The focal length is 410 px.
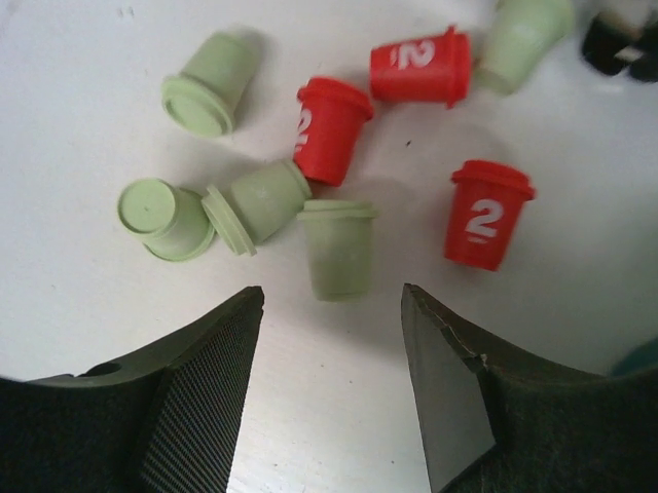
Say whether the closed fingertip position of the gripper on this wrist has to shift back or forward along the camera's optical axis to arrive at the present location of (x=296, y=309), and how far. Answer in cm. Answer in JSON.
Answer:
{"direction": "forward", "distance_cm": 4.3}

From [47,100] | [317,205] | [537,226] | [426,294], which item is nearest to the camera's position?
[426,294]

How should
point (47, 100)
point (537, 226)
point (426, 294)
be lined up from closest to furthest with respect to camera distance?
point (426, 294) → point (537, 226) → point (47, 100)

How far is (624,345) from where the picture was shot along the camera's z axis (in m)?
0.18

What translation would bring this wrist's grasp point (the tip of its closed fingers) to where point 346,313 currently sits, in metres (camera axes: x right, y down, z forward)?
(0.013, 0.013, 0.042)

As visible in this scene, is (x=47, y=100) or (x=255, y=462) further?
(x=47, y=100)

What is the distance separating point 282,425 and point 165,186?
0.386 ft

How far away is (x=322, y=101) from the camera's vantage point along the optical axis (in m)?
0.17

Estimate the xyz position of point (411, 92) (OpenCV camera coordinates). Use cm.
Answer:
(3.7, -7.3, 18.7)

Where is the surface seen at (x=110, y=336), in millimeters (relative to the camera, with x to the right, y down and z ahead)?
(-107, 42, 194)

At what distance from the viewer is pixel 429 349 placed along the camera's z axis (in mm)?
105

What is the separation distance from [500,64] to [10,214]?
0.826ft

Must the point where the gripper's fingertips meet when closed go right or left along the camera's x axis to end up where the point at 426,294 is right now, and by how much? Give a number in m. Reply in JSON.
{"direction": "right", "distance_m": 0.036}

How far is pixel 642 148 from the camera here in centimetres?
19.6

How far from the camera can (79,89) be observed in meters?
0.21

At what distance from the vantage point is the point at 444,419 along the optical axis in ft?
0.30

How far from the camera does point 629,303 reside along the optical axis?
7.30 inches

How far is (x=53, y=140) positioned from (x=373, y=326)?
0.627ft

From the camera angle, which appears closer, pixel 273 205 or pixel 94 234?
pixel 273 205

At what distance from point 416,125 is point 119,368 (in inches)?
6.82

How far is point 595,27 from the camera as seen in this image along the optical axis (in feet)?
0.63

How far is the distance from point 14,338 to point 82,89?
132 millimetres

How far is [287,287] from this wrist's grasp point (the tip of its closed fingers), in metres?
0.05

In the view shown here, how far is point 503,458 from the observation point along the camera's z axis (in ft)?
0.21

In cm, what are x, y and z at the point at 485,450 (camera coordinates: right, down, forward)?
(2.6, 3.4, 6.7)

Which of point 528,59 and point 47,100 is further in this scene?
point 47,100

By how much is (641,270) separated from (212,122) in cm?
21.2
